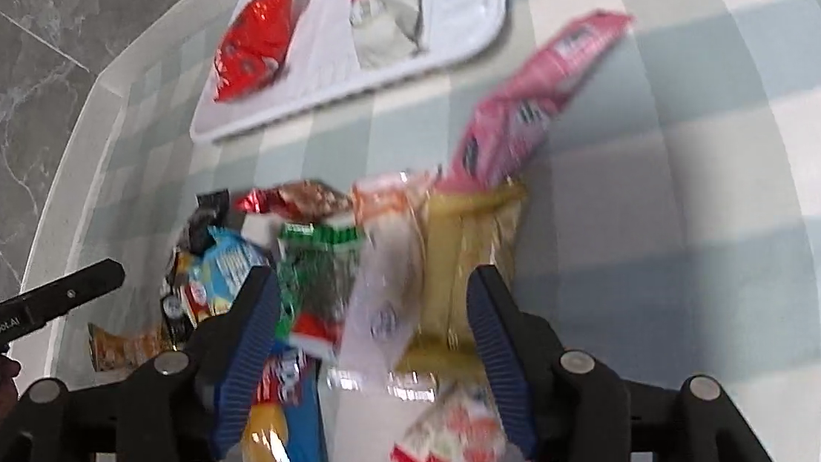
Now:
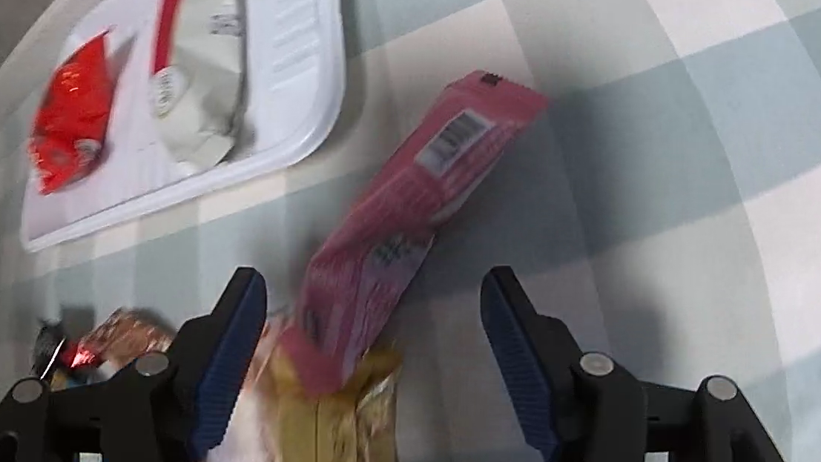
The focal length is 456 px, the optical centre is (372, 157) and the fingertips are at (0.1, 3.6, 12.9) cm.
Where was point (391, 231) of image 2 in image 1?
[533, 95]
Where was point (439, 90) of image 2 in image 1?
[568, 19]
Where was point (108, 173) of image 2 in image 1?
[284, 86]
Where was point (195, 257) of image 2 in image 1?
[367, 137]
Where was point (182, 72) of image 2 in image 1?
[377, 0]
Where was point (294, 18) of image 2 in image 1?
out of view
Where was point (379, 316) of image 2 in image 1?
[516, 158]
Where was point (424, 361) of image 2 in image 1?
[542, 197]
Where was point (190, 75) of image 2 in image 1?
[384, 3]
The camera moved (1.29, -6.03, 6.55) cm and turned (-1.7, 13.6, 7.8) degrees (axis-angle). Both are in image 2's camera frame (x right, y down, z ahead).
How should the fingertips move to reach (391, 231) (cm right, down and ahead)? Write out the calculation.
In image 1: (533, 95)
Lens distortion: small
Without the rotation = (533, 95) rotated by (1.7, -13.6, -7.8) degrees = (409, 71)
Disparity in y = 71 - 231 = -160 px
Pixels from centre = 71 - 157 = -86 px
Depth = (focal length × move down - pixels from centre × move ahead) / disparity = (456 × (-6.03) - (-86) × 6.55) / (-160) = (-2749.68 - (-563.3)) / (-160) = -2186.38 / (-160) = 13.7 cm
Right of the camera = (x - centre x) × depth / focal length = (391 - 372) × 13.7 / 456 = 0.6 cm
Down from the camera = (y - centre y) × depth / focal length = (231 - 157) × 13.7 / 456 = 2.2 cm
Offset = (right, down, depth) - fingertips = (0.6, 2.2, 13.7) - (0.1, 3.6, 12.9) = (0.5, -1.4, 0.8) cm
Is that point where the fingertips would close? maybe
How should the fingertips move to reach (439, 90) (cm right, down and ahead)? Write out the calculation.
In image 1: (568, 19)
Lens distortion: too large to triangulate
Depth by eye ≈ 16.6 cm
Right of the camera = (x - centre x) × depth / focal length = (439 - 372) × 16.6 / 456 = 2.4 cm
Down from the camera = (y - centre y) × depth / focal length = (90 - 157) × 16.6 / 456 = -2.4 cm
Offset = (right, down, depth) - fingertips = (2.4, -2.4, 16.6) - (0.1, 3.6, 12.9) = (2.3, -6.0, 3.7) cm
Is that point where the fingertips would close? no
